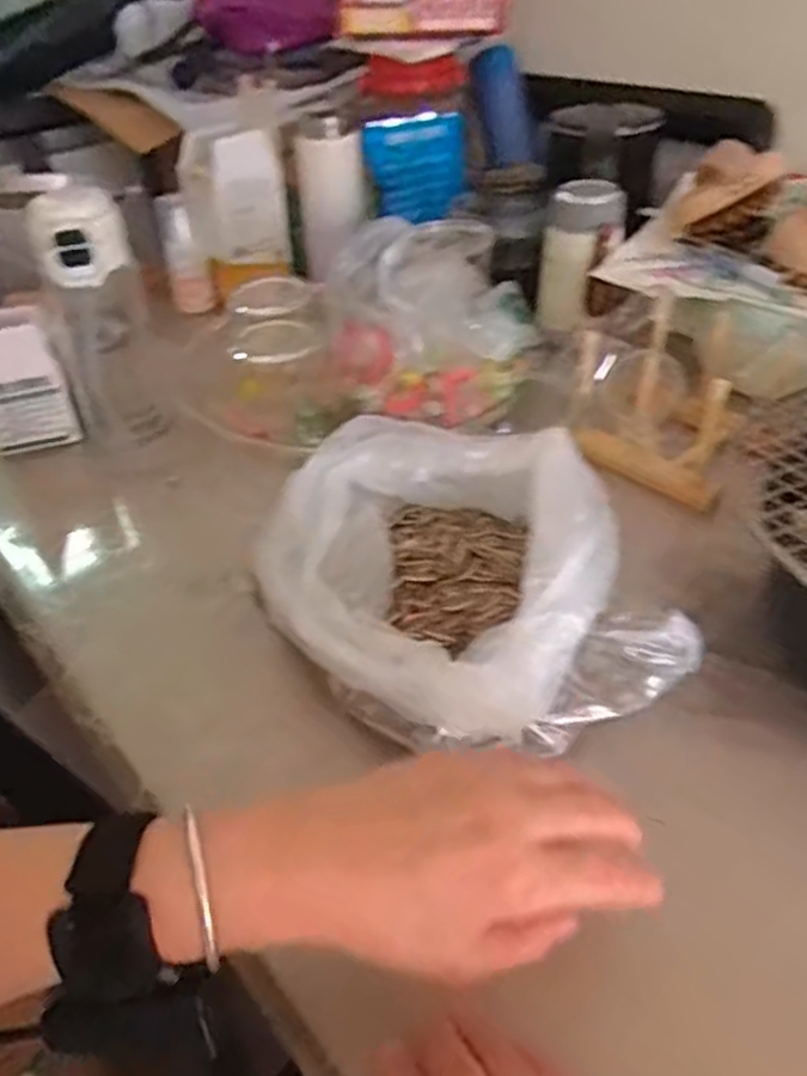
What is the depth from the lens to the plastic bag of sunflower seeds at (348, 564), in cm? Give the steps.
Edges: (268, 618), (690, 620)
Real size across the line of sight ≈ 25.3 cm
Size in the image = √((690 - 268)² + (620 - 618)²) = 422 px
Focal length ≈ 800 px
Distance = focal length × real size / size in the image = 800 × 25.3 / 422 = 48.0 cm
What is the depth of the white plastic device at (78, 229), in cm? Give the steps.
Edges: (27, 235), (128, 235)
Real size across the line of sight ≈ 7.5 cm
Size in the image = 128 - 27 = 101 px
Distance = focal length × real size / size in the image = 800 × 7.5 / 101 = 59.4 cm
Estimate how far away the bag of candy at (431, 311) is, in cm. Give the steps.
Edges: (332, 330), (537, 330)
Real size across the line of sight ≈ 17.1 cm
Size in the image = 537 - 332 = 205 px
Distance = focal length × real size / size in the image = 800 × 17.1 / 205 = 66.7 cm
